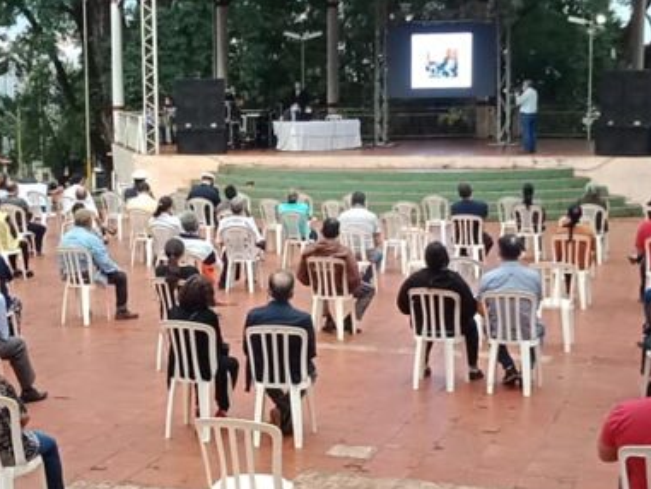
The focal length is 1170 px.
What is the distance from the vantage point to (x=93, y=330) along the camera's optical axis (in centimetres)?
1051

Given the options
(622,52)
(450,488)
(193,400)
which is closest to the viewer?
(450,488)

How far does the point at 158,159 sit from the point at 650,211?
10.8 m

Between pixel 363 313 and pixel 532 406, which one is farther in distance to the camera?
pixel 363 313

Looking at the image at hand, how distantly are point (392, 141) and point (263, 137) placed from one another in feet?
9.85

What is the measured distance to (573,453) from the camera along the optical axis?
21.6 feet

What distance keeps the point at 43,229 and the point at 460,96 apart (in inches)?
454

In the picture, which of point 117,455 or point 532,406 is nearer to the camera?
point 117,455

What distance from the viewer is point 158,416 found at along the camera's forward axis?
291 inches

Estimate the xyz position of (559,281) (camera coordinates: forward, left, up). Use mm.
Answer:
(10279, -2012, -320)

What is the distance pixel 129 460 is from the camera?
6.40m

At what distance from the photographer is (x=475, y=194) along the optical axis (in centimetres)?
1964

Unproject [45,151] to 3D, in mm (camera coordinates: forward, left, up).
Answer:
(34409, 8321, 2760)

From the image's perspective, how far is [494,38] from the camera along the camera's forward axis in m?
24.4

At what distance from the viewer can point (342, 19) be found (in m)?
30.0

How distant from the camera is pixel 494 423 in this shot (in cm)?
724

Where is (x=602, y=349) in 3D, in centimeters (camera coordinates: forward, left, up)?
(960, -222, -85)

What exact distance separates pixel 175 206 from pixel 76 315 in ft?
25.0

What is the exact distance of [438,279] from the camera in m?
7.98

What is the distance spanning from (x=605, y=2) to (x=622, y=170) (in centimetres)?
1265

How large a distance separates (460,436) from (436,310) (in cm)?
128

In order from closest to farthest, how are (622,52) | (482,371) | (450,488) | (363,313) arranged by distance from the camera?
(450,488) < (482,371) < (363,313) < (622,52)

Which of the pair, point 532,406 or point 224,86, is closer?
point 532,406
